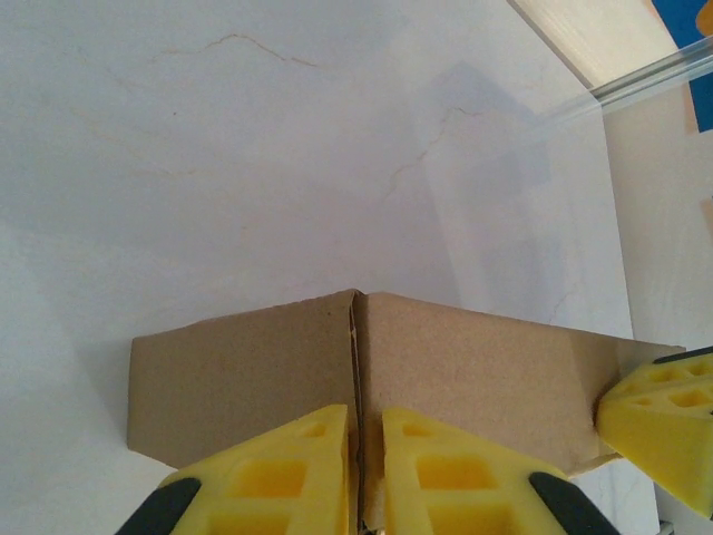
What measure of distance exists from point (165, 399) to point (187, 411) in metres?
0.021

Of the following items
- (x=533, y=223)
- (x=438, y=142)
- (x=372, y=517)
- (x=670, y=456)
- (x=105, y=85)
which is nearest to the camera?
(x=372, y=517)

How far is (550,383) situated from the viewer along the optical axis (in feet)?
0.485

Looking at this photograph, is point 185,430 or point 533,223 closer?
point 185,430

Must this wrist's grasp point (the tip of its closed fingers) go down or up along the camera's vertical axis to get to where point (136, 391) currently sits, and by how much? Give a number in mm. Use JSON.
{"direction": "down", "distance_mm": 21}

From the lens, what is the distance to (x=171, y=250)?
0.748ft

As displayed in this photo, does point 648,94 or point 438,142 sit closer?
point 438,142

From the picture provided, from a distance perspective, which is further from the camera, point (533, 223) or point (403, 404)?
point (533, 223)

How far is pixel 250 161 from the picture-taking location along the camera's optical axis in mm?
270

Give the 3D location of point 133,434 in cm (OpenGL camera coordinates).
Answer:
(-10.0, -7.4, -19.3)

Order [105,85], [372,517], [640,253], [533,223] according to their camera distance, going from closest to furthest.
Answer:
[372,517] → [105,85] → [533,223] → [640,253]

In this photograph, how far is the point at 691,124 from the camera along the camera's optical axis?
28.46 inches

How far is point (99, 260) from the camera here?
20.5 centimetres

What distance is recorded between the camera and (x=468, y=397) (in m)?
0.116

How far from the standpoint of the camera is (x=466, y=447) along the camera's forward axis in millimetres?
73

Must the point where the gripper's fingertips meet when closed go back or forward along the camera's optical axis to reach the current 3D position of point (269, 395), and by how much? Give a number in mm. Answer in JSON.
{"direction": "forward", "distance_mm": 24}

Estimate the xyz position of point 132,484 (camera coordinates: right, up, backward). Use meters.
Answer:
(-0.103, -0.099, -0.197)

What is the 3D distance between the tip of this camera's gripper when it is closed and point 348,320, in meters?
0.024

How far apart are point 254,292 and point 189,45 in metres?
0.151

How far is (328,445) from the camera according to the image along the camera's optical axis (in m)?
0.074

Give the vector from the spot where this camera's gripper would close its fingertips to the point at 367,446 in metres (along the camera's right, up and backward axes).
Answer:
(0.001, -0.002, 0.003)

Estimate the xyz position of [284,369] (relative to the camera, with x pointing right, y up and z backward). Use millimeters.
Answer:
(-19, -27, -114)

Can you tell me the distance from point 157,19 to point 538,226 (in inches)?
17.62

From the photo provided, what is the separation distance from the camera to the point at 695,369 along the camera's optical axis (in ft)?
0.574

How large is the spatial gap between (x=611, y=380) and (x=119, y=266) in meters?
0.228

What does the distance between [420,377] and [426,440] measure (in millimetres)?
30

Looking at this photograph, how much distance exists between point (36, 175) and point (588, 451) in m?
0.256
